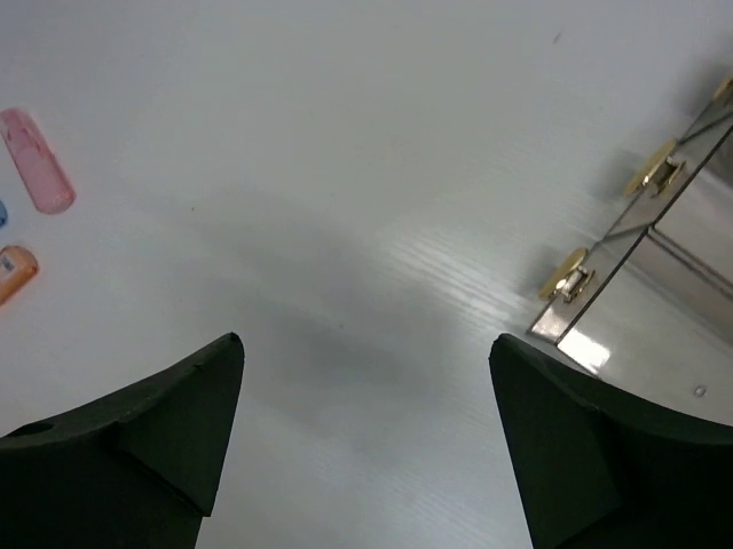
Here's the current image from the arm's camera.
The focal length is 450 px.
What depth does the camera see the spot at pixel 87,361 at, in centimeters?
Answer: 32.8 cm
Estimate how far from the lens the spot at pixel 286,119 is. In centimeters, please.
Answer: 31.9 cm
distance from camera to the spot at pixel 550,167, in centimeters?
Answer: 30.2 cm
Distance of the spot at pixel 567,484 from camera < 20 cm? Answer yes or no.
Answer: Yes
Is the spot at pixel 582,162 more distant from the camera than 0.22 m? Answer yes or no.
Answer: Yes
